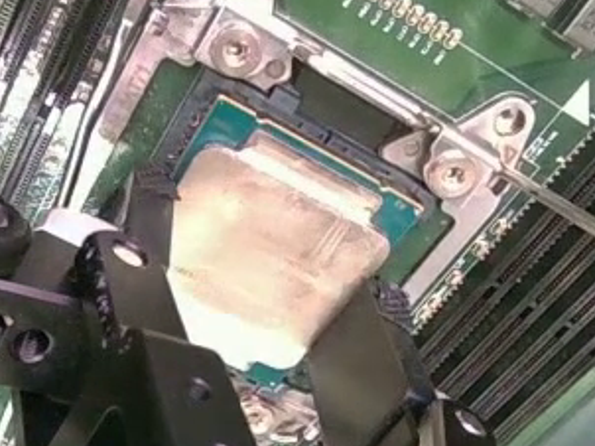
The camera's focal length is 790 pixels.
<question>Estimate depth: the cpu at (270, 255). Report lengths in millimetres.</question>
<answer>About 149 mm.</answer>
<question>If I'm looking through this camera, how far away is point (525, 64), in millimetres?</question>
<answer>About 147 mm.</answer>
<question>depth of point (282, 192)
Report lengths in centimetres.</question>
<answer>About 14 cm.</answer>
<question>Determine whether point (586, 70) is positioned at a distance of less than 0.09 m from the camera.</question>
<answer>No.</answer>
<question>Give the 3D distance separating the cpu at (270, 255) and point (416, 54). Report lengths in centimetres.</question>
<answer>About 4 cm.</answer>
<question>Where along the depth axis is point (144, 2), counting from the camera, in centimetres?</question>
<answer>About 13 cm.</answer>
